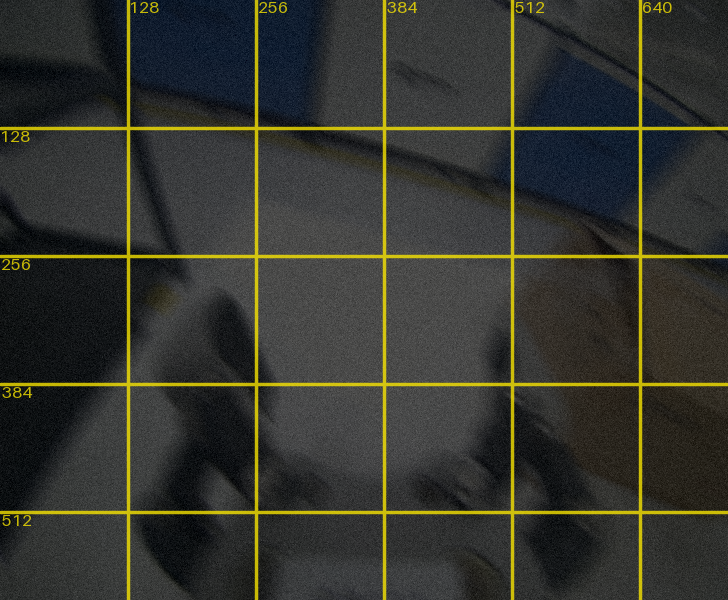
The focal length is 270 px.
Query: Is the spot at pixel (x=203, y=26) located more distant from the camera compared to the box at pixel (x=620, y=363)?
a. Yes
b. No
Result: a
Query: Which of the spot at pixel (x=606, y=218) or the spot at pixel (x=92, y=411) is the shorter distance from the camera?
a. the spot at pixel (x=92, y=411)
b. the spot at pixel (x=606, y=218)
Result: a
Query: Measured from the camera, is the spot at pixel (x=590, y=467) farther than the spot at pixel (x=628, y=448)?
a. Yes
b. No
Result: a
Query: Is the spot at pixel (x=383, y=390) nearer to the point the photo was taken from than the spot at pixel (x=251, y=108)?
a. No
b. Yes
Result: b
